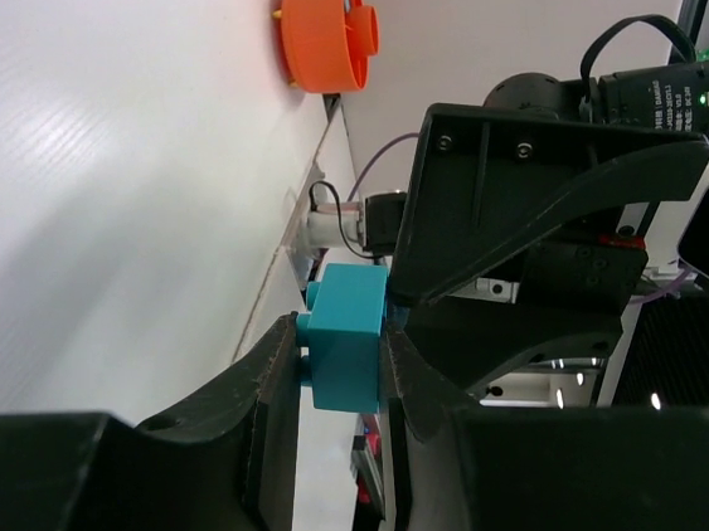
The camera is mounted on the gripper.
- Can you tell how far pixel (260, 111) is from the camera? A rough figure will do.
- About 23 in
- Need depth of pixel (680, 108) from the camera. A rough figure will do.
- About 9 in
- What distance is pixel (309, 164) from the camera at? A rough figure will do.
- About 30 in
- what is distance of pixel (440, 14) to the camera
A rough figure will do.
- About 31 in
